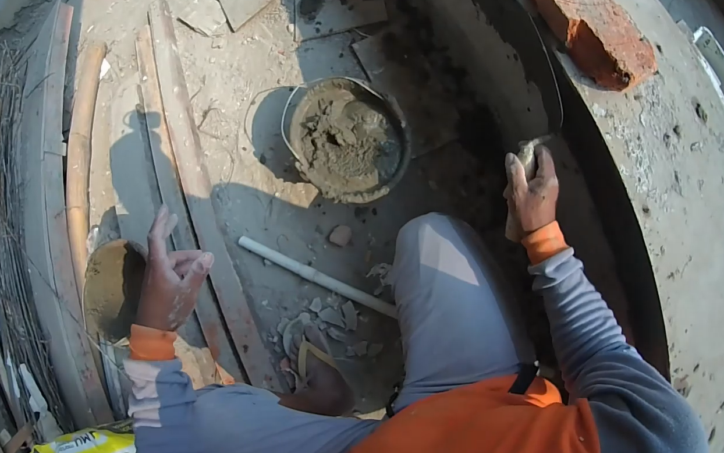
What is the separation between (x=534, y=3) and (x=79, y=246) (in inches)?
51.64

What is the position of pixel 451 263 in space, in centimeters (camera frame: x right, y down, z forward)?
(13.4, 5.6, 52.5)

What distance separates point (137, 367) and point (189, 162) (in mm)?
646

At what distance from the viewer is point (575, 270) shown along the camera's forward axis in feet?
1.33

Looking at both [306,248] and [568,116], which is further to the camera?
[306,248]

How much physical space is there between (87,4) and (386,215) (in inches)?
72.72

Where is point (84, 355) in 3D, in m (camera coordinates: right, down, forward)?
(-0.817, 0.428, 0.798)

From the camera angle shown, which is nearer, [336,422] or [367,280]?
[336,422]

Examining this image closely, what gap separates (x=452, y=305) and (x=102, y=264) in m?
0.76

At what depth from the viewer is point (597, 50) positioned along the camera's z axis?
0.32m

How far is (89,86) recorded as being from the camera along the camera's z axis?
3.119 feet

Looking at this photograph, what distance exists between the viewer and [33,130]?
858 millimetres

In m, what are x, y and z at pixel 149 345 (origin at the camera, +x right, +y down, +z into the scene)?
(-0.229, 0.140, 0.331)

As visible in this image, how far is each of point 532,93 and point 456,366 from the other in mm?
428

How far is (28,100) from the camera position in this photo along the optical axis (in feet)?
2.93

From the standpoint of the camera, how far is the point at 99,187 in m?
0.98

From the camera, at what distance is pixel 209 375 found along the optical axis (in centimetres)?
80.3

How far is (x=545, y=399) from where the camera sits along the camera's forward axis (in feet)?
1.41

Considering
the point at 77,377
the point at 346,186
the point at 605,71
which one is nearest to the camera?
the point at 605,71

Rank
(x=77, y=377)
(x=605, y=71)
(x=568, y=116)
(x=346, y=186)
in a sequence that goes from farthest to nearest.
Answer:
(x=77, y=377) → (x=346, y=186) → (x=568, y=116) → (x=605, y=71)

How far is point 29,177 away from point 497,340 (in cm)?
147.5

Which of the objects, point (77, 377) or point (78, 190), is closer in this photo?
point (77, 377)

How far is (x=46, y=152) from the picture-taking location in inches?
32.20
